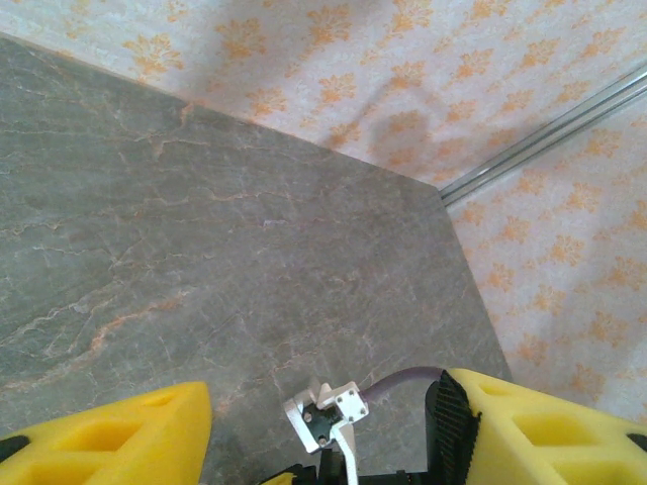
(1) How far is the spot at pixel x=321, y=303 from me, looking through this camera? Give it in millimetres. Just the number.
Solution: 464
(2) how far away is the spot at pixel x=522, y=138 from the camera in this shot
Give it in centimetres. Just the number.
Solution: 73.3
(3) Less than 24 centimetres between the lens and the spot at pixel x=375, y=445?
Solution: no
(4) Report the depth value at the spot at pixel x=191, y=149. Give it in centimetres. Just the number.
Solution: 43.8
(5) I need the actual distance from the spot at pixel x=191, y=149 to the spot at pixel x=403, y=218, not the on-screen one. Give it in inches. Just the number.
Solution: 15.0
